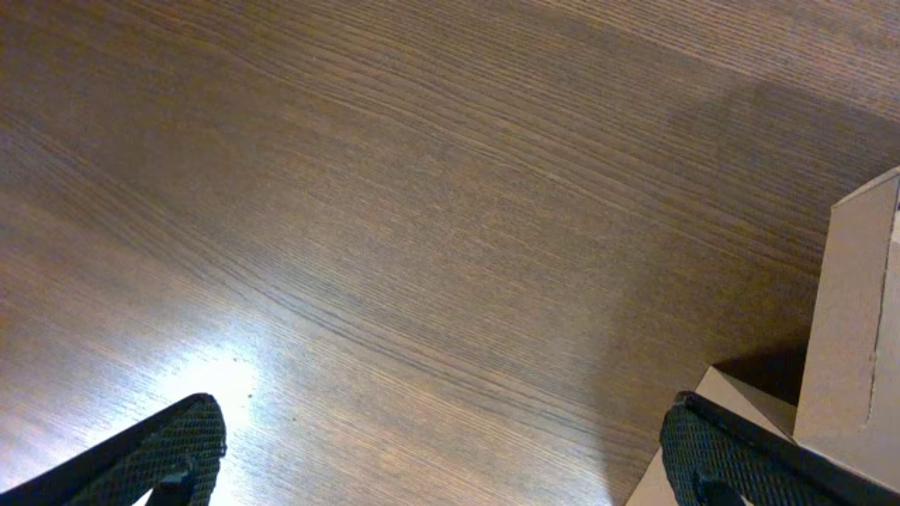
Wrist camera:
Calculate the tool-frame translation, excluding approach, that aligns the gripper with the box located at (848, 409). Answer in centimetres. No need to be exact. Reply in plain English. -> To center the box located at (848, 409) on the tool axis, the gripper moves 17 centimetres to the right and 7 centimetres down.
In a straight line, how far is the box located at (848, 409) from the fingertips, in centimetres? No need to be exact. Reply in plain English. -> The separation between the fingertips and the box located at (848, 409) measures 19 centimetres.
